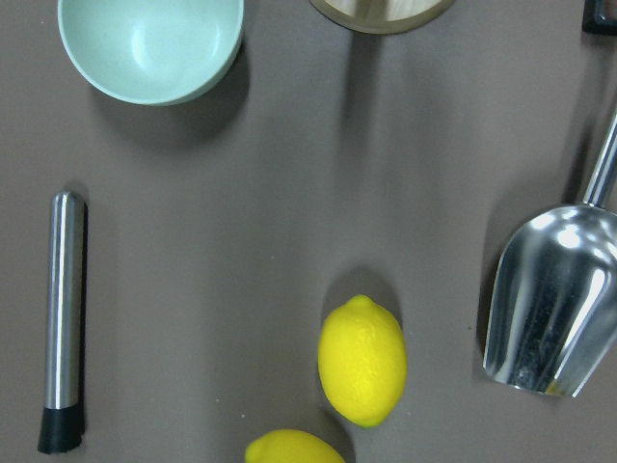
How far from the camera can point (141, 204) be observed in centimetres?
37.1

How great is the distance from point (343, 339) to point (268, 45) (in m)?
0.24

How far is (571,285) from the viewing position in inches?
12.41

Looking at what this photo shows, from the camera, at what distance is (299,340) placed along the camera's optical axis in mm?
362

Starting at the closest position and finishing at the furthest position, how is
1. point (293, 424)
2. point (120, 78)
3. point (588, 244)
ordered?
point (588, 244) → point (120, 78) → point (293, 424)

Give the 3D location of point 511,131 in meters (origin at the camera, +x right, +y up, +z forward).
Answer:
(0.157, 0.077, 0.348)

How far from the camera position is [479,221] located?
0.35 metres

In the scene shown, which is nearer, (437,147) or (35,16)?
(437,147)

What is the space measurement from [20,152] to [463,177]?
1.211ft

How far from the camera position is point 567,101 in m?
0.34

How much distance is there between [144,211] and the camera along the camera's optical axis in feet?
1.22

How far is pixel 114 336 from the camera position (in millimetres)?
374

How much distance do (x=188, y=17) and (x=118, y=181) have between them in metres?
0.15

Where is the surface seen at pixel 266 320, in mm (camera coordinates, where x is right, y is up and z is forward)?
(-35, -74, 364)

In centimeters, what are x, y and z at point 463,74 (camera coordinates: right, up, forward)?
(12.1, 12.2, 35.1)

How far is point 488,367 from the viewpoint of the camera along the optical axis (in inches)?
13.48

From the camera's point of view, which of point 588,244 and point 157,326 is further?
point 157,326

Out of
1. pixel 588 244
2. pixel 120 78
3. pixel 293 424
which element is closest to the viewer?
pixel 588 244

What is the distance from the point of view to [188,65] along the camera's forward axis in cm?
36.2

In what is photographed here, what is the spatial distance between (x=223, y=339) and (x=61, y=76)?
0.853 feet

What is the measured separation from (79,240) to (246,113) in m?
0.17

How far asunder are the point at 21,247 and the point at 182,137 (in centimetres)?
16.8

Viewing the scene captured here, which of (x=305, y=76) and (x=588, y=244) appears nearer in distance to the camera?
(x=588, y=244)
